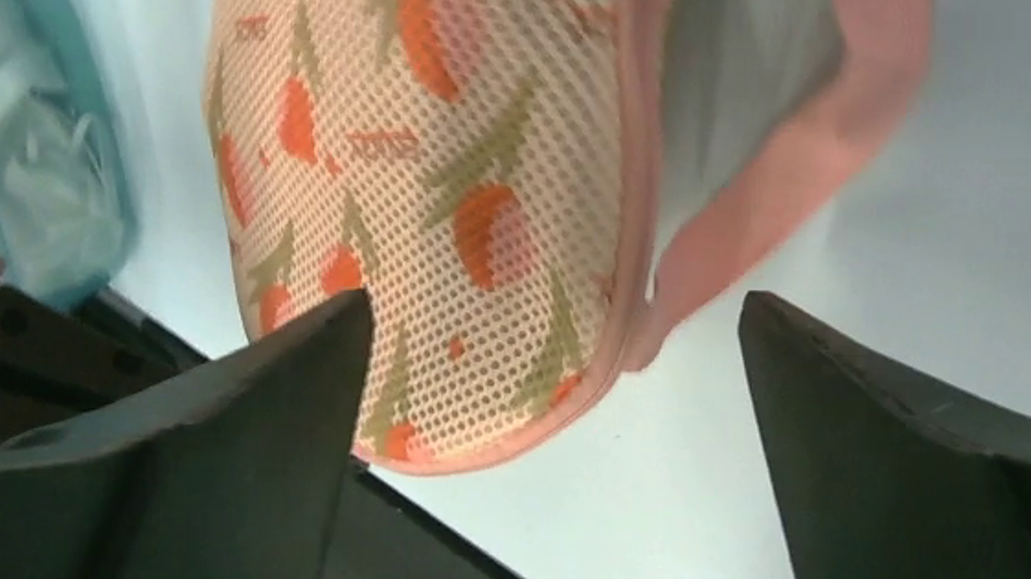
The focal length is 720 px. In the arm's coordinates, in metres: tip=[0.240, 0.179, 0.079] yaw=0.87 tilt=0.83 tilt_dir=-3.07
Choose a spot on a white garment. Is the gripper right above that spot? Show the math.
White garment: at (35, 153)
Where the gripper would land: (690, 213)
Error right in the picture ≈ -0.412 m
Error up in the picture ≈ -0.040 m (measured parallel to the ground, though from here the point appears above the landing spot)
Picture right, in the arm's axes = (cos(yaw), sin(yaw)) = (cos(0.87), sin(0.87)) = (0.645, 0.764)
Picture up, in the arm's axes = (-sin(yaw), cos(yaw)) = (-0.764, 0.645)
Move = error right × picture right + error up × picture up = -0.412 × (0.645, 0.764) + (-0.040) × (-0.764, 0.645) = (-0.235, -0.341) m
Target = tip + move = (0.240, 0.179) + (-0.235, -0.341) = (0.005, -0.162) m
Length of the move = √((-0.235)² + (-0.341)²) = 0.414 m
Lined up (within 0.02 m)? 0.414 ≥ 0.02, so no
